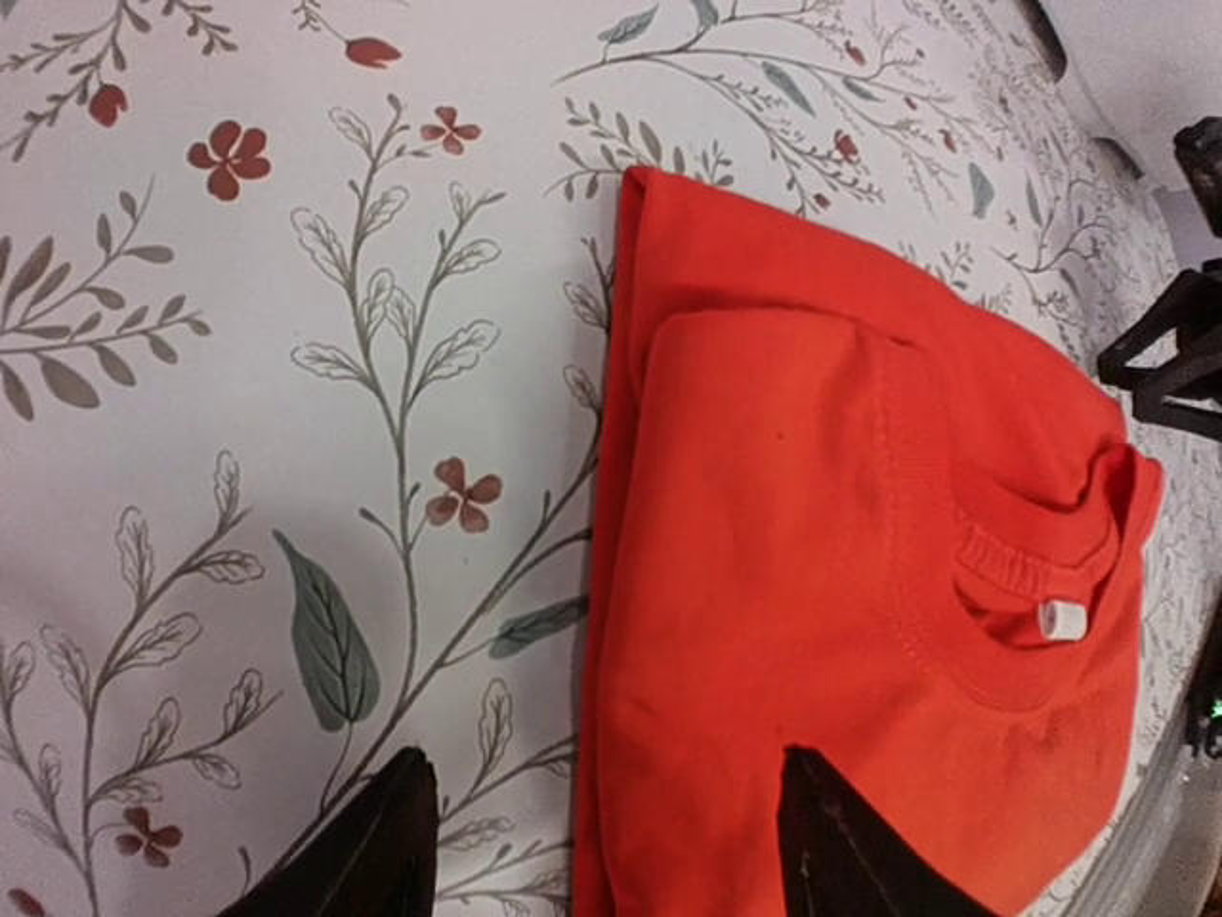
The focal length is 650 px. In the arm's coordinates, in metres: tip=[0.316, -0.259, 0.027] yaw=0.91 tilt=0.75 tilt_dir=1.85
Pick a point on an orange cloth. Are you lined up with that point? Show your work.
Orange cloth: at (892, 476)
Where the gripper would land, going straight down: (544, 737)
Gap right in the picture: about 0.082 m
Gap up in the picture: about 0.052 m
Picture right, in the arm's axes = (cos(yaw), sin(yaw)) = (cos(0.91), sin(0.91)) = (0.614, 0.790)
Picture up, in the arm's axes = (-sin(yaw), cos(yaw)) = (-0.790, 0.614)
Move = gap right * picture right + gap up * picture up = 0.082 * (0.614, 0.790) + 0.052 * (-0.790, 0.614) = (0.009, 0.097) m
Target = tip + move = (0.316, -0.259) + (0.009, 0.097) = (0.325, -0.162) m
Length of the move = sqrt(0.009^2 + 0.097^2) = 0.097 m
Lined up (within 0.02 m)? 0.097 >= 0.02, so no
